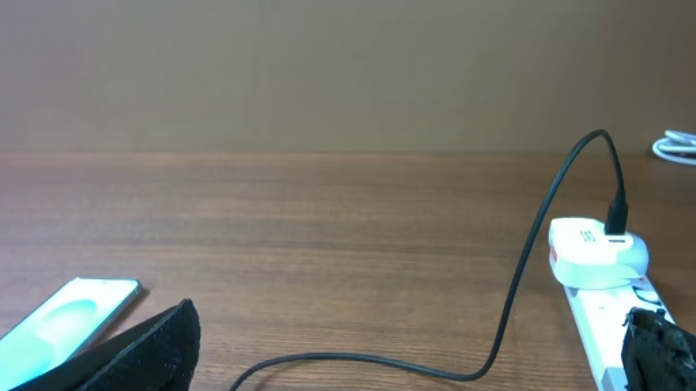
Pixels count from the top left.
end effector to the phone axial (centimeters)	18.8
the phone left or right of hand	left
